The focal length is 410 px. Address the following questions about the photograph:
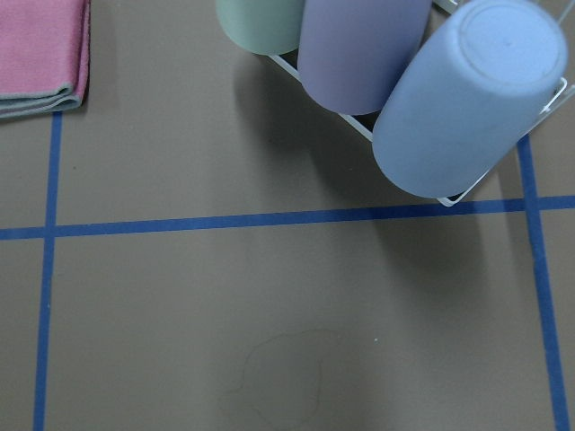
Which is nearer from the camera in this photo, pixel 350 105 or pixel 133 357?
pixel 350 105

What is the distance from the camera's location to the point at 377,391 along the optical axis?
30.9 cm

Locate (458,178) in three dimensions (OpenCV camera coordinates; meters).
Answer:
(0.096, -0.020, 0.233)

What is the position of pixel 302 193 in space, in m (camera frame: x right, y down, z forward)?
(0.012, -0.017, 0.340)

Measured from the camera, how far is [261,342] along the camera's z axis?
32.6 centimetres

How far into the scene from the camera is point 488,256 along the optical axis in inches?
12.36

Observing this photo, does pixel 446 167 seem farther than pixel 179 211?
No

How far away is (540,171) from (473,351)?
147 mm

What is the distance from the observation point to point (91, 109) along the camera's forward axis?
1.243 feet

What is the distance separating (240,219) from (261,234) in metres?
0.022

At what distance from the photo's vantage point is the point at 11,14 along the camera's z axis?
0.387 meters

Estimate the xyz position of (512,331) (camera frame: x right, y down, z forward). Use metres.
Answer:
(0.165, 0.087, 0.303)

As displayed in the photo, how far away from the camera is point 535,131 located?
1.062 feet

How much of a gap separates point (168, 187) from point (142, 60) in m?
0.124

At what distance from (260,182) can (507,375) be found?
0.236m

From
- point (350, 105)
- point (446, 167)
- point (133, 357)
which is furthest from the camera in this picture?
point (133, 357)

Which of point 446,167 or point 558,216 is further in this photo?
point 558,216

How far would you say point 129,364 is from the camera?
337 millimetres

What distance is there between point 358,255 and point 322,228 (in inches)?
1.40

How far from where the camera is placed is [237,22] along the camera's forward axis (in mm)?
285

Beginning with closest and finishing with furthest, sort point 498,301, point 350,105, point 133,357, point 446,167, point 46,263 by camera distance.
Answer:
point 446,167, point 350,105, point 498,301, point 133,357, point 46,263

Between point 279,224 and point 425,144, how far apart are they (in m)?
0.151

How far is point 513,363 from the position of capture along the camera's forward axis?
30.0 cm
